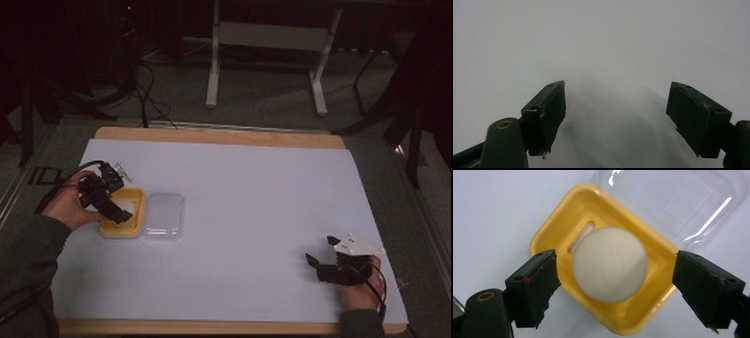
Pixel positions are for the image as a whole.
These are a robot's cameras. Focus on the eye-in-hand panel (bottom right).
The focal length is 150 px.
What's the depth of the point at column 591, row 200 in this frame? Reply in plain English. Somewhere near 6.0 inches.
What's the distance from my viewpoint to the point at column 748, row 238? Reply in plain English. Maybe 6.1 inches.
The yellow tray located at column 554, row 225 or the point at column 736, row 290: which one is nearer the camera? Reply in plain English. The point at column 736, row 290, it seems.
Give me the depth of the point at column 530, row 190. Reply in plain English. Its depth is about 7.3 inches.
I want to know how far the point at column 476, row 189 is from the camera. Reply in plain English. It's 7.6 inches away.
distance the point at column 748, row 238 and the yellow tray located at column 554, row 225
Reply in plain English. 7.8 inches or so.
what is distance of the point at column 650, row 325 to the camera
Reply in plain English. 6.5 inches, roughly.
How far back from the lens is the point at column 591, row 202? Reply in plain English. Maybe 6.1 inches.
